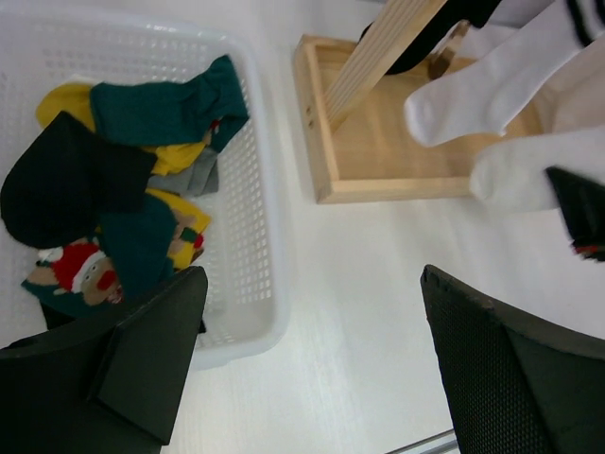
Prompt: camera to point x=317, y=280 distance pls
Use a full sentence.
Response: Along the camera's viewing axis, point x=317, y=280 is 48.0 cm out.

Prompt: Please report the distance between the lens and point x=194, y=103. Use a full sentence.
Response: In camera coordinates, point x=194, y=103 has a depth of 41.9 cm.

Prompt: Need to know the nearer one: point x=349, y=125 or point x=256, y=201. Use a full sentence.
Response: Of point x=256, y=201 and point x=349, y=125, the one nearer the lens is point x=256, y=201.

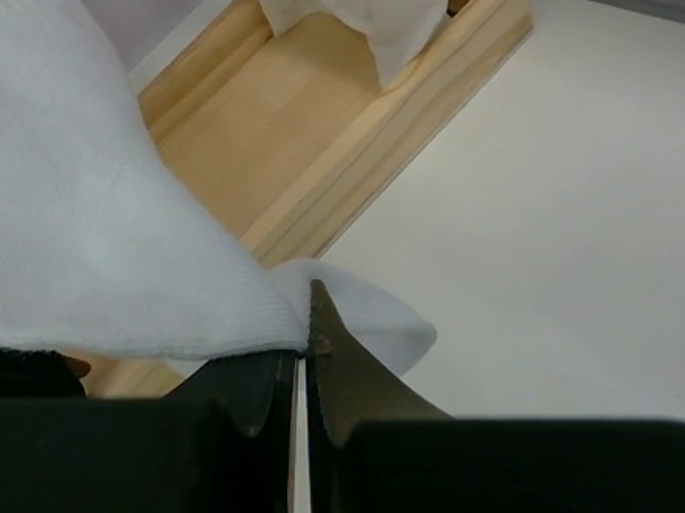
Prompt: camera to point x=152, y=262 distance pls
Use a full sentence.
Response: Along the camera's viewing axis, point x=152, y=262 is 10.6 cm out.

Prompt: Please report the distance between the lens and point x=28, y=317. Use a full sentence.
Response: In camera coordinates, point x=28, y=317 has a depth of 10.0 cm.

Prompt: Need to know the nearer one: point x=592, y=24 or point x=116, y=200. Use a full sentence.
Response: Of point x=116, y=200 and point x=592, y=24, the one nearer the lens is point x=116, y=200.

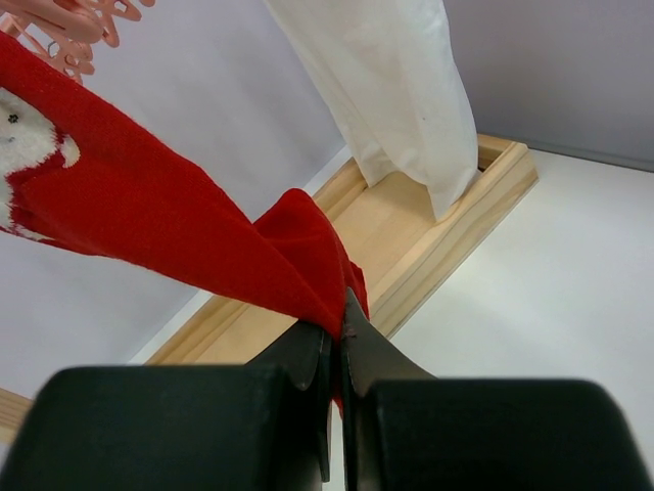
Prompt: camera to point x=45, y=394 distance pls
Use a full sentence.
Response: Along the camera's viewing axis, point x=45, y=394 is 3.4 cm out.

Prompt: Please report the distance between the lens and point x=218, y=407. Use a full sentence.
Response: In camera coordinates, point x=218, y=407 has a depth of 3.3 cm.

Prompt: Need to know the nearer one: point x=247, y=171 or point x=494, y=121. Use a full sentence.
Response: Of point x=494, y=121 and point x=247, y=171, the one nearer the lens is point x=494, y=121.

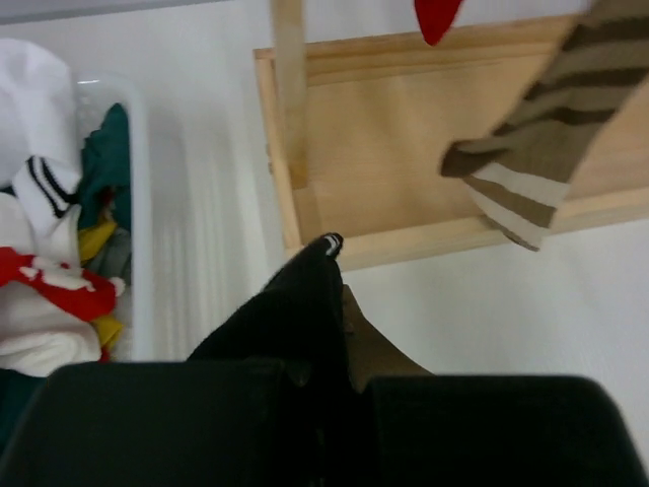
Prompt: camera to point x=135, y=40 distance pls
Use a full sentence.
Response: Along the camera's viewing axis, point x=135, y=40 is 47.2 cm out.

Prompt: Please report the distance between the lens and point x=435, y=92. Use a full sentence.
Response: In camera coordinates, point x=435, y=92 has a depth of 45.4 cm.

